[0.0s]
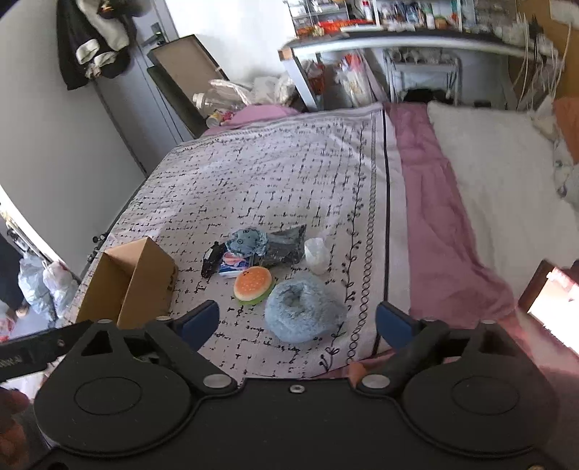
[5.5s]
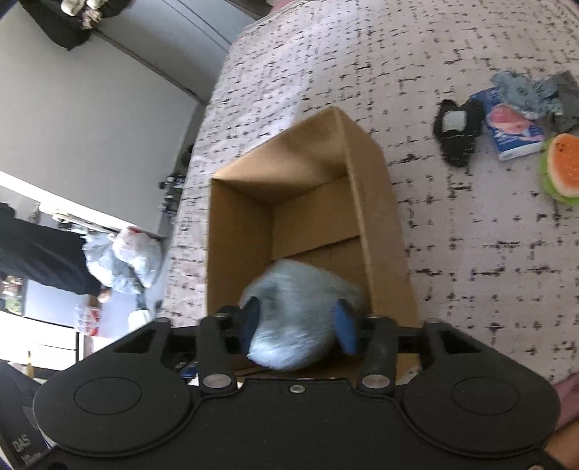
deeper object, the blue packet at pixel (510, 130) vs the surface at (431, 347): The blue packet at pixel (510, 130)
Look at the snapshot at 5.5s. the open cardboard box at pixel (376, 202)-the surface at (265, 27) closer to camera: The open cardboard box at pixel (376, 202)
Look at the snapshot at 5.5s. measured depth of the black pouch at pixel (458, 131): 19.3 centimeters
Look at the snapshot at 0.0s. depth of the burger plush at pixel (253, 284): 37.3 centimeters
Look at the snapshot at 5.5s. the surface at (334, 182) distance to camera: 28.1 centimeters
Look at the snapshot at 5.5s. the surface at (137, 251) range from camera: 121.3 centimeters
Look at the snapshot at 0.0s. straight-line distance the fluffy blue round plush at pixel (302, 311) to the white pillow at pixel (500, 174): 49.1 centimeters
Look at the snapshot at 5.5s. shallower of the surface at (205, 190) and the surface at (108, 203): The surface at (205, 190)
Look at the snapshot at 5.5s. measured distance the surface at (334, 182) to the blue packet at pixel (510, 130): 18.7 centimeters
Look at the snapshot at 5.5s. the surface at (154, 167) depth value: 131.2 centimeters
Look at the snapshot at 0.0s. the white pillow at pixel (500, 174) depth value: 43.7 centimeters
